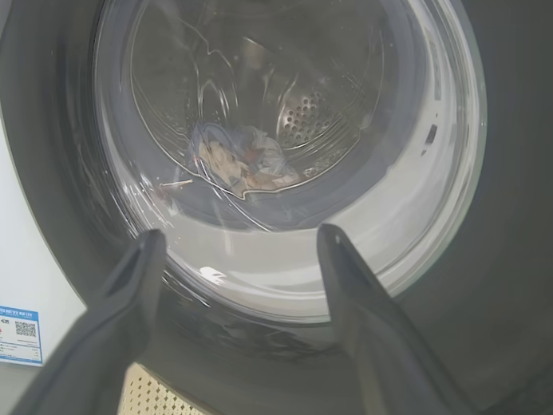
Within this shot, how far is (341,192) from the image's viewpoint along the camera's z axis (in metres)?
0.440

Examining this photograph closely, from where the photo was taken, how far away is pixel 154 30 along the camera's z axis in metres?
0.338

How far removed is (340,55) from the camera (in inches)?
15.04

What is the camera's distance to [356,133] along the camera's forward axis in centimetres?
42.1

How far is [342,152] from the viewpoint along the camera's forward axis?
43.0 centimetres

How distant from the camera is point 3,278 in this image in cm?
44.2

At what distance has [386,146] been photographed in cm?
41.4

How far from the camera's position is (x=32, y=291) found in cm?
45.6

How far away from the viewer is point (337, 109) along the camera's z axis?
0.413m

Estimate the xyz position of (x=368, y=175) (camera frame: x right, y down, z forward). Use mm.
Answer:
(101, -35, 430)
